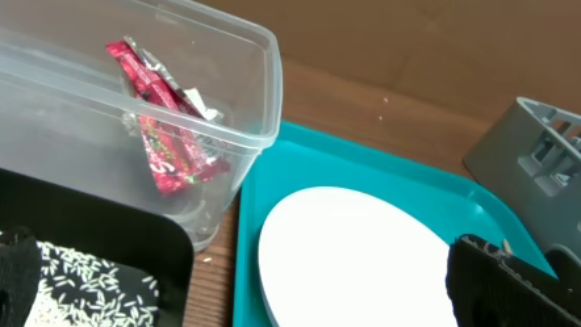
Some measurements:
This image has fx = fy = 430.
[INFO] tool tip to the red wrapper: 0.162 m.
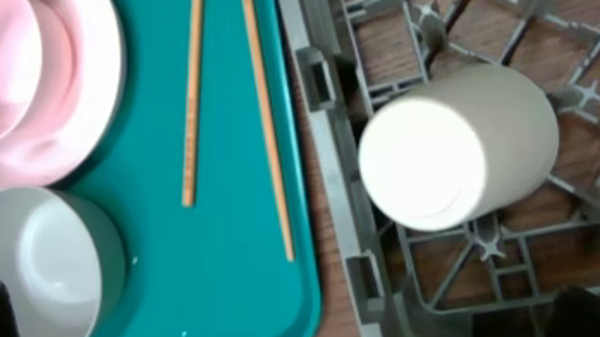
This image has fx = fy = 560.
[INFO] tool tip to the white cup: 0.143 m.
